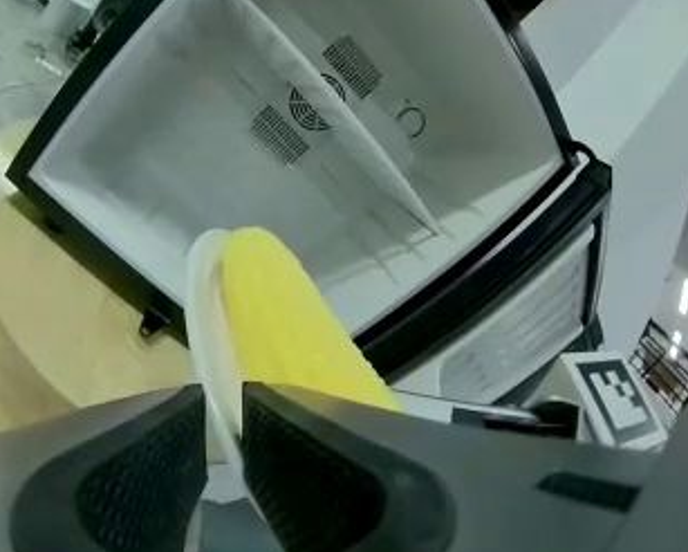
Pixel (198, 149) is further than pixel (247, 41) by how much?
approximately 5.7 cm

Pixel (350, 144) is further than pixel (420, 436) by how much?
approximately 35.9 cm

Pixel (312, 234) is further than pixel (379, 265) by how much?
approximately 10.8 cm

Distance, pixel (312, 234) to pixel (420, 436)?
approximately 48.8 cm

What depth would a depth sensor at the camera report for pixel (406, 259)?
approximately 42.6 cm

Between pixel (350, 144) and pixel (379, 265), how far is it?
approximately 16.2 cm

